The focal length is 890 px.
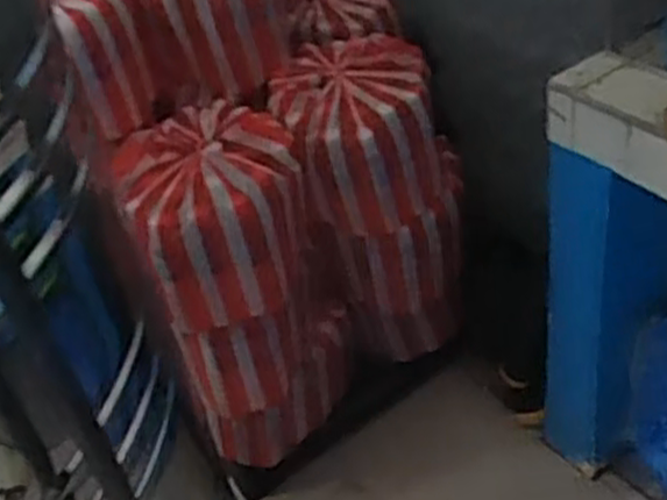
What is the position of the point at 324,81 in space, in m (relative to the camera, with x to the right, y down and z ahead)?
(-0.015, -0.283, 1.494)

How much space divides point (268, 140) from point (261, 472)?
0.659 meters

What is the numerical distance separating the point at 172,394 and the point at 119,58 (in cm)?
67.3

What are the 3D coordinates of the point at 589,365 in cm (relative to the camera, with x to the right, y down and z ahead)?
(44.5, 20.1, 152.3)

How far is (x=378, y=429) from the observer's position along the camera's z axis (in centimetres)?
174.5

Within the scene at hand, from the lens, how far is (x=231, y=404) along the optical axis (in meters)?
1.507

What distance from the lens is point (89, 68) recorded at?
1404 millimetres

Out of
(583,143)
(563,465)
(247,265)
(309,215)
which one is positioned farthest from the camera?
(563,465)

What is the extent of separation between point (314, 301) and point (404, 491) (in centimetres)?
39.5

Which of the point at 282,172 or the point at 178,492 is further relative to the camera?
the point at 282,172

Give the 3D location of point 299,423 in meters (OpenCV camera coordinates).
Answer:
(-0.061, 0.313, 1.603)

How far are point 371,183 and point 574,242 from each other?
0.344 metres

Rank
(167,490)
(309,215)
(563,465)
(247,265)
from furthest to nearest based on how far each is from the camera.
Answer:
1. (563,465)
2. (309,215)
3. (247,265)
4. (167,490)

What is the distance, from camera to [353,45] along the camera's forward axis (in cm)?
156.5

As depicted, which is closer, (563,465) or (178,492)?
(178,492)

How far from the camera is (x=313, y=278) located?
5.304 ft

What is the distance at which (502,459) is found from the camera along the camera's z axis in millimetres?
1679

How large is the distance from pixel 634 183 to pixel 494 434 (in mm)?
679

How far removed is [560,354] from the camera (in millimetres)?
1616

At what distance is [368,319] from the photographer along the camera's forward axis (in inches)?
67.51

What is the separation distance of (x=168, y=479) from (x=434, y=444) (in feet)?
2.485

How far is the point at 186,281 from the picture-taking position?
135.9cm
